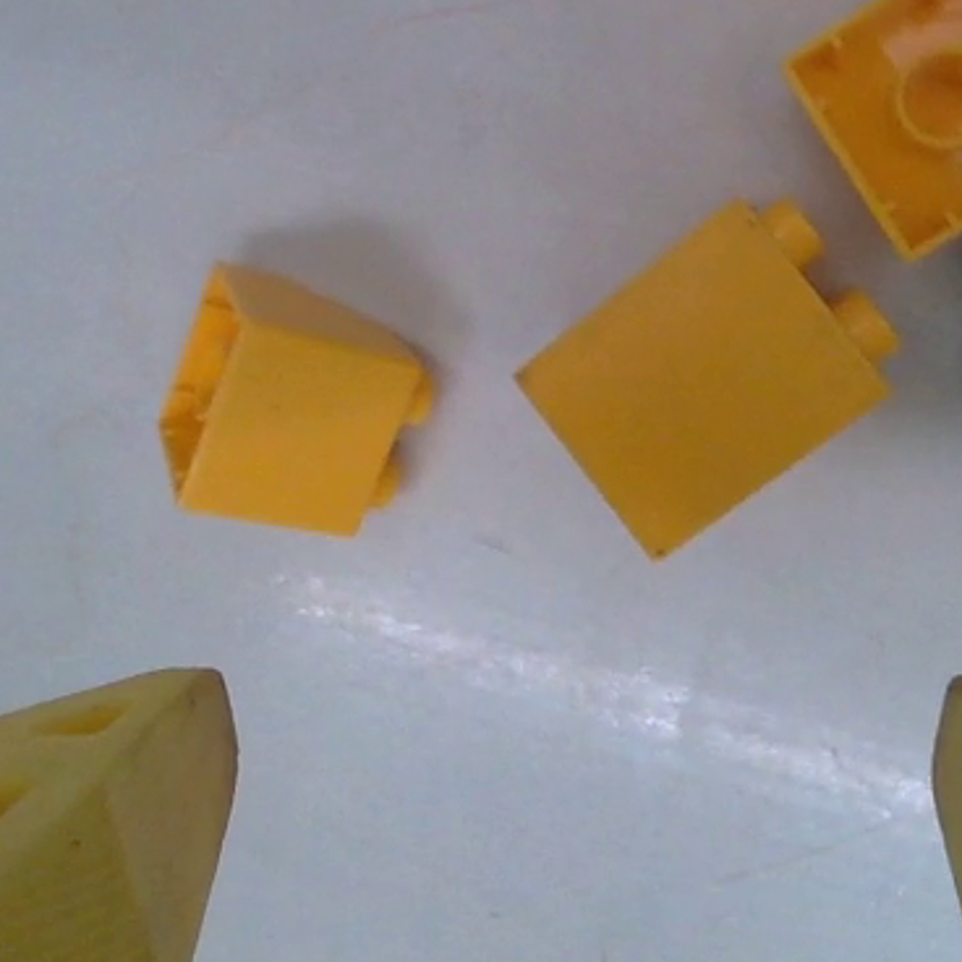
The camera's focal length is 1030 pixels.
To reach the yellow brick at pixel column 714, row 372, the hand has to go right.
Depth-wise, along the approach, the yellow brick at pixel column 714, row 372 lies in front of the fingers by 4.8 cm.
